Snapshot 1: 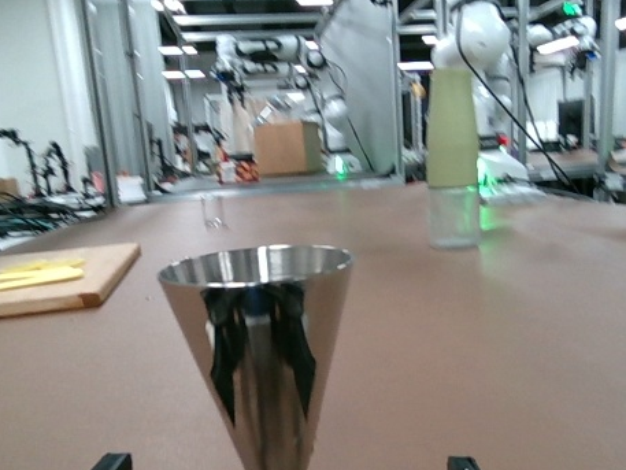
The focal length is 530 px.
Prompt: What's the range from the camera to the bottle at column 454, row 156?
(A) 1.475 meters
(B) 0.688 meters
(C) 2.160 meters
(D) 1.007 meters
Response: (B) 0.688 meters

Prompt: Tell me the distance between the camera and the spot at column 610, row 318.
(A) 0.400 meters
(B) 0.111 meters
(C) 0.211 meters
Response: (A) 0.400 meters

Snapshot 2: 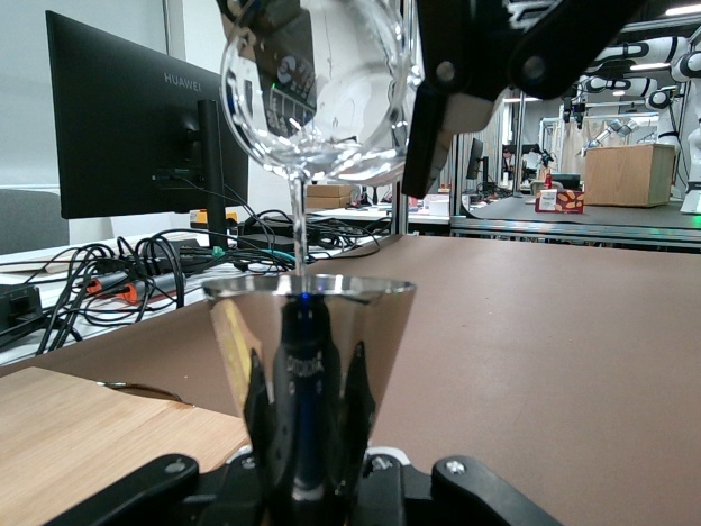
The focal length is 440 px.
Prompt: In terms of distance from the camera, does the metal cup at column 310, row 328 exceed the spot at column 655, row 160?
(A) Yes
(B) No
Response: (B) No

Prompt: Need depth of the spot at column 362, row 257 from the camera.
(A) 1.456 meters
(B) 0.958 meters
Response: (B) 0.958 meters

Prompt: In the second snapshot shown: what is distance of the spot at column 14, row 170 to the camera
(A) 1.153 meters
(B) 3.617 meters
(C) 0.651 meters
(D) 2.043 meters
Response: (D) 2.043 meters

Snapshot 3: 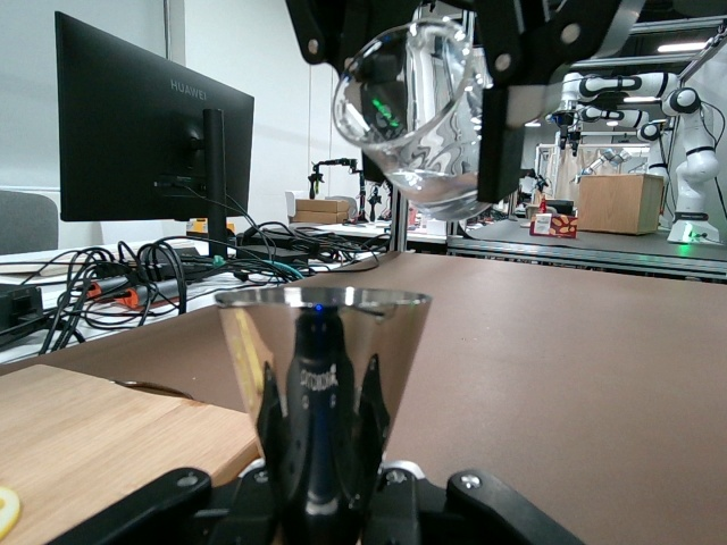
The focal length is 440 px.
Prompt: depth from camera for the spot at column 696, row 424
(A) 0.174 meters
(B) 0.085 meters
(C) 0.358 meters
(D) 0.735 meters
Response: (C) 0.358 meters

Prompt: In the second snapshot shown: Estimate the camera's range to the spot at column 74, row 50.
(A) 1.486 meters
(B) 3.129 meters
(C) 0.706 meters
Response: (C) 0.706 meters

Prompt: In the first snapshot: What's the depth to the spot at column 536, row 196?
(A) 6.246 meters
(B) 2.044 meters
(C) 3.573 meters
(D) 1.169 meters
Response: (D) 1.169 meters

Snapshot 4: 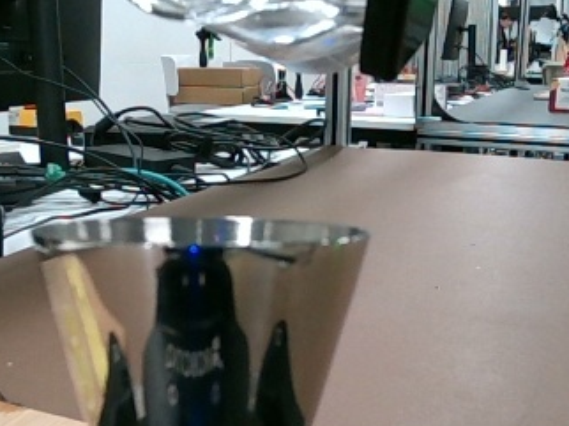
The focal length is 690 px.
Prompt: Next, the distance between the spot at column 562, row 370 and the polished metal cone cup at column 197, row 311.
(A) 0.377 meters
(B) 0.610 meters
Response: (A) 0.377 meters

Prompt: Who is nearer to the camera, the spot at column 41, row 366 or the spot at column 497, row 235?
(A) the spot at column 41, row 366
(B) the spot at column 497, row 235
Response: (A) the spot at column 41, row 366

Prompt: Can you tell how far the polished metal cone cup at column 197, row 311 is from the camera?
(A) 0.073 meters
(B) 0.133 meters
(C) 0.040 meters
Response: (A) 0.073 meters

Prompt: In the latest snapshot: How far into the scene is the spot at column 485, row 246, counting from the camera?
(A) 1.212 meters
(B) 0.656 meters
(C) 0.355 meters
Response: (B) 0.656 meters

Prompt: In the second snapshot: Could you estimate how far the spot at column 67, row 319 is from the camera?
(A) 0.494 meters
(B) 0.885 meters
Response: (A) 0.494 meters

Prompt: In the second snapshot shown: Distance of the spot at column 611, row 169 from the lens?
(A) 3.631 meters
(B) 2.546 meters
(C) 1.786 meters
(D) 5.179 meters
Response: (B) 2.546 meters

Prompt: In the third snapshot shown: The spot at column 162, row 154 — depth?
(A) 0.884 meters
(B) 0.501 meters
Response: (A) 0.884 meters

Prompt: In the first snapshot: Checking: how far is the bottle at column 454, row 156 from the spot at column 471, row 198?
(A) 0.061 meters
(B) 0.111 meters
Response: (A) 0.061 meters

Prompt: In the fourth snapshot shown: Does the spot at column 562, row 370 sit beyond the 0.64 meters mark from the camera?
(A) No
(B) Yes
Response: (A) No

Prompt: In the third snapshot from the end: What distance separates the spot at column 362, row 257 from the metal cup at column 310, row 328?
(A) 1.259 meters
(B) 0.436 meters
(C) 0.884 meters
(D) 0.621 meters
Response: (C) 0.884 meters

